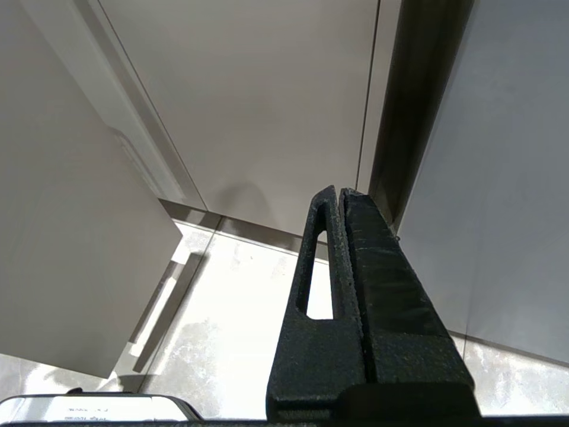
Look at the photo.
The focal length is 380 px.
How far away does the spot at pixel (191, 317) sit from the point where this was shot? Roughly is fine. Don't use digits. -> eighty-three centimetres
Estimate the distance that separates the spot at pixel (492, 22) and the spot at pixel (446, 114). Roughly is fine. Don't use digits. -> eight centimetres
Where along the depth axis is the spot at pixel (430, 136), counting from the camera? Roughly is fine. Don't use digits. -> thirty-three centimetres
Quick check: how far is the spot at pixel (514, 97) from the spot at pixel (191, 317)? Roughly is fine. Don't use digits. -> seventy-four centimetres
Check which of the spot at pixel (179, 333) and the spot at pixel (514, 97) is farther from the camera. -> the spot at pixel (179, 333)
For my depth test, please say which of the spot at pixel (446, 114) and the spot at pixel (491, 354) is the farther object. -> the spot at pixel (491, 354)
